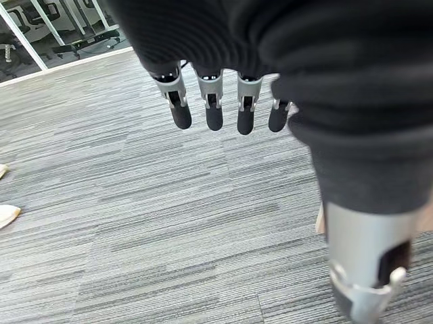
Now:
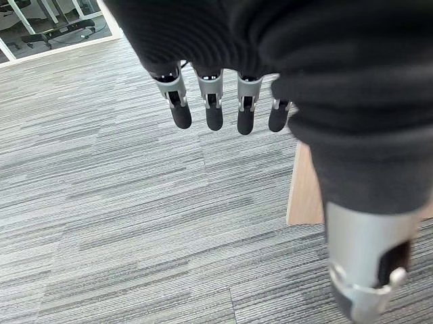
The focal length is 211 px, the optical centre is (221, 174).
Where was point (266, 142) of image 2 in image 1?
[290, 147]
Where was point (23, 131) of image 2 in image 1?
[56, 137]
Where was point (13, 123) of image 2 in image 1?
[47, 129]
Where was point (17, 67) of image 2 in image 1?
[49, 77]
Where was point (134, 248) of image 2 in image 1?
[162, 250]
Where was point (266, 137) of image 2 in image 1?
[290, 142]
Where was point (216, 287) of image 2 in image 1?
[244, 294]
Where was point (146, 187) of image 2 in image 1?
[172, 191]
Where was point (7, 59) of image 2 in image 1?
[40, 69]
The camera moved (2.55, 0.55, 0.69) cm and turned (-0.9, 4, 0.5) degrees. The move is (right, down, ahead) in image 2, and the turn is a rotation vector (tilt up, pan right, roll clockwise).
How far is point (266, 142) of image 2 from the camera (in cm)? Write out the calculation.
In image 1: (290, 147)
Lens distortion: small
Corrected for the turn = (290, 147) rotated by (0.9, -4, -0.5) degrees = (274, 144)
Disparity in x = 274 - 266 = 8 px, too small to triangulate
Depth ≈ 64.3 cm
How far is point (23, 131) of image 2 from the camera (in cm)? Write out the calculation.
In image 1: (56, 137)
Lens distortion: small
Corrected for the turn = (56, 137) rotated by (0.9, -4, -0.5) degrees = (30, 133)
Disparity in x = 30 - 23 = 7 px, too small to triangulate
Depth ≈ 83.8 cm
